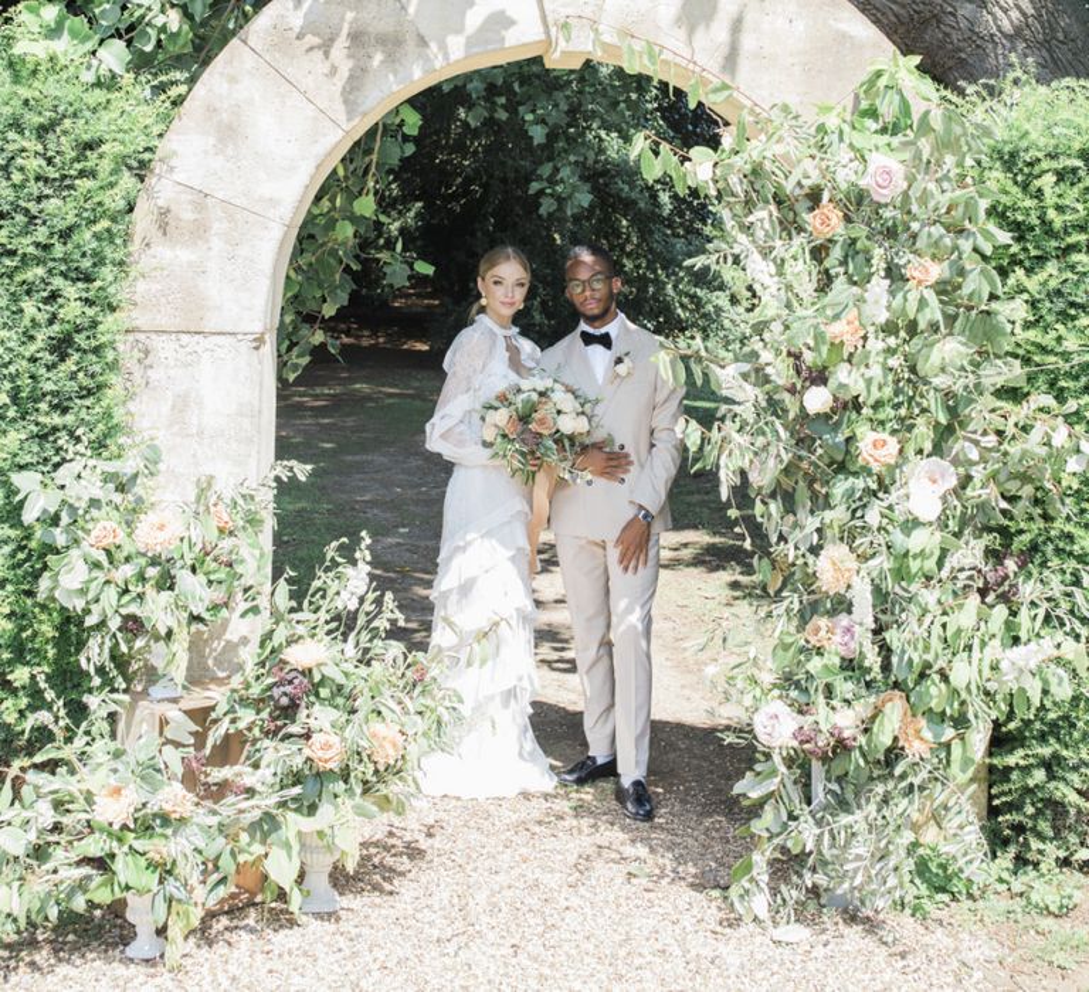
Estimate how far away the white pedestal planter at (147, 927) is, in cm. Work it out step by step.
Edge pixels: (144, 894), (144, 961)
True size ≈ 20.8 cm
Apparent size = 961 − 894 = 67 px
Focal length ≈ 1350 px
Depth = focal length × true size ÷ apparent size = 1350 × 20.8 ÷ 67 = 419.1 cm
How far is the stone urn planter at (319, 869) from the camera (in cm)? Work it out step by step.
Edge pixels: (315, 833), (313, 915)
True size ≈ 27.4 cm
Apparent size = √((315 − 313)² + (915 − 833)²) = 82 px
Depth = focal length × true size ÷ apparent size = 1350 × 27.4 ÷ 82 = 451.1 cm
